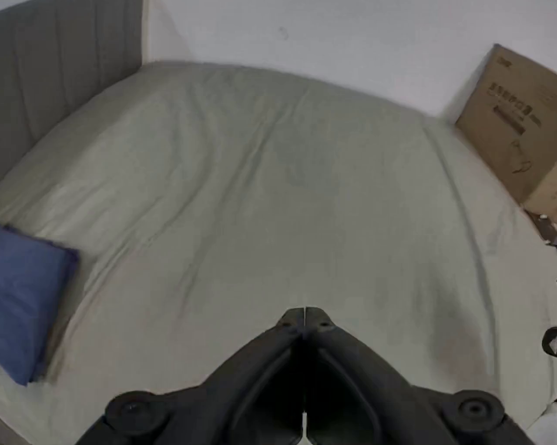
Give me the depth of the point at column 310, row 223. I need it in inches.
15.1 inches.
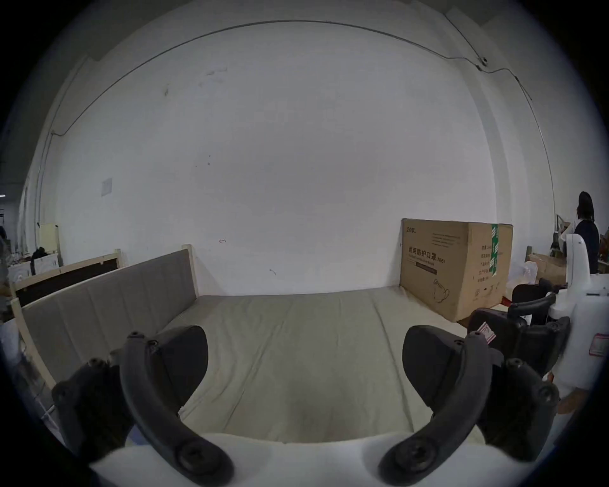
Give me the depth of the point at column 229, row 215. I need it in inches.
44.1 inches.
